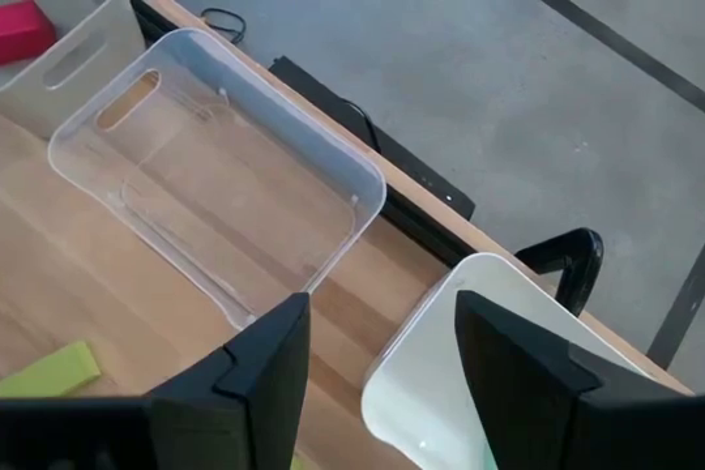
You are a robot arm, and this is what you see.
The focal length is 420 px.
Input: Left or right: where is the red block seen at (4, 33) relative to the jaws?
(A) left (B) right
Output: (A) left
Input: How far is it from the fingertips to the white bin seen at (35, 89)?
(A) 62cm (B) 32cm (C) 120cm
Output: (B) 32cm
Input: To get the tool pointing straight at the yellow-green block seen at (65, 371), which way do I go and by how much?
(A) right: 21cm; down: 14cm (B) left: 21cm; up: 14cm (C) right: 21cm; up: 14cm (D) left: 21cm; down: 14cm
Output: (D) left: 21cm; down: 14cm
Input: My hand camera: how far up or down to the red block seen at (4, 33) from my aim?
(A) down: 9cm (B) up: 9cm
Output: (B) up: 9cm
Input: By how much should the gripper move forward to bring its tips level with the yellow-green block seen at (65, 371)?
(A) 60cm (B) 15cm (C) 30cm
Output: (B) 15cm
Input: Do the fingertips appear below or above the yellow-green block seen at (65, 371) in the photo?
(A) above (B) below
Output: (A) above
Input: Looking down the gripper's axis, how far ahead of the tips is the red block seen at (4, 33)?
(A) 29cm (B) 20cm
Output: (A) 29cm
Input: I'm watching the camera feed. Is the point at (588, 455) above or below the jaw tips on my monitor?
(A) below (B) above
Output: (A) below
